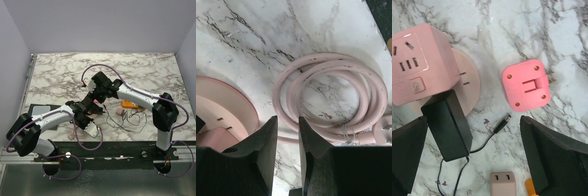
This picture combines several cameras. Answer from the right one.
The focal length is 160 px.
Estimate how far from the lens the small tan adapter at (503, 182) is.
A) 0.246 metres
B) 0.894 metres
C) 0.581 metres
D) 0.378 metres
Answer: A
What's the camera depth reading for the pink cube socket at (413, 63)?
A) 0.134 metres
B) 0.081 metres
Answer: A
Of the black plug at (447, 124) and the red adapter at (525, 83), which has the smaller depth?
A) the red adapter
B) the black plug
Answer: B
Determine the additional camera distance of the surface at (483, 94) over the surface at (560, 170).
A) 0.035 metres
B) 0.074 metres
C) 0.154 metres
Answer: C
Would you say the surface at (452, 13) or the surface at (552, 144) is farther from the camera?
A) the surface at (552, 144)
B) the surface at (452, 13)
Answer: B
What depth does the camera see the surface at (393, 162) at?
A) 0.153 metres
B) 0.085 metres
C) 0.048 metres
D) 0.026 metres
Answer: B
Depth estimate for the surface at (421, 129), please.
A) 0.224 metres
B) 0.129 metres
C) 0.075 metres
D) 0.043 metres
Answer: B
